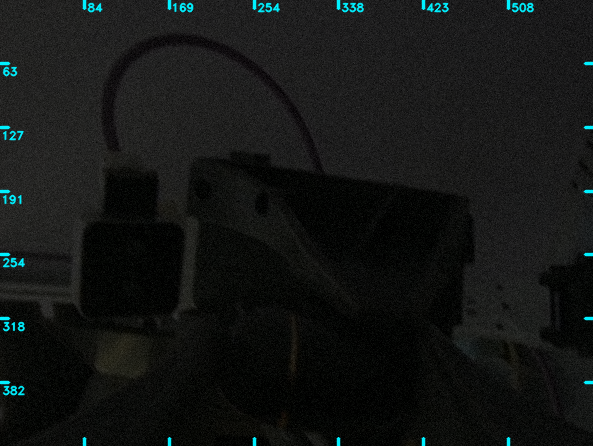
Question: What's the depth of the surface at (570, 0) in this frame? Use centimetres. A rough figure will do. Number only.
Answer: 68

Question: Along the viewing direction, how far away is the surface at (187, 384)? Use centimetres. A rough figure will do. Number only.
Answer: 10

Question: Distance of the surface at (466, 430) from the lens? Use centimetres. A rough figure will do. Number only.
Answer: 8

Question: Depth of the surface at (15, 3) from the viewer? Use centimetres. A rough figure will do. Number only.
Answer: 70

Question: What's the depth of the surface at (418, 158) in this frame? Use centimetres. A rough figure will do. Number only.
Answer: 79

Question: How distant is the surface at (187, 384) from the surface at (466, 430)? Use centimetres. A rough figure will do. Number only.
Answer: 5

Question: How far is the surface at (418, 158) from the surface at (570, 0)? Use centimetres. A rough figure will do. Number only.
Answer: 25

